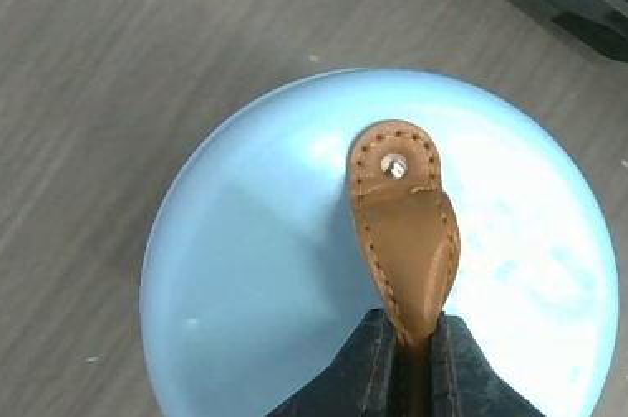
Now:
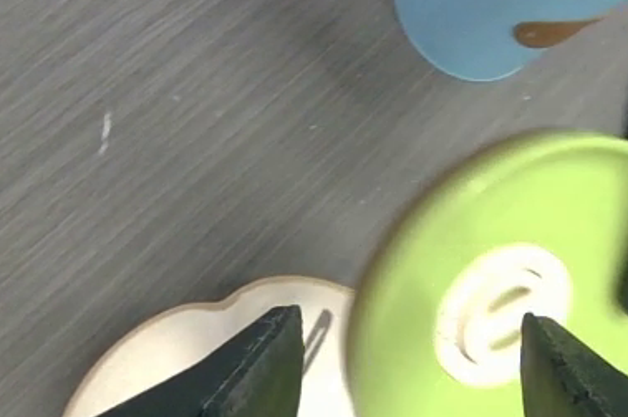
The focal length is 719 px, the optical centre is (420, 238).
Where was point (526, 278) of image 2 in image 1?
out of view
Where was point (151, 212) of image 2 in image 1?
out of view
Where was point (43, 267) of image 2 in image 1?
out of view
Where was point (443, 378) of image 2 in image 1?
out of view
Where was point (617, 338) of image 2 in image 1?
out of view
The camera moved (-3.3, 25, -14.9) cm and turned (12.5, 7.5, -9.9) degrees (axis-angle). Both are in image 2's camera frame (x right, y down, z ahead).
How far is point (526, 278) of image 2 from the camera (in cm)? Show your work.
Match in image 1: out of view, so can't triangulate
Estimated depth ≈ 18.7 cm
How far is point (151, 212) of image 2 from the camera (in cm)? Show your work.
Match in image 1: out of view, so can't triangulate
Estimated depth ≈ 38.8 cm
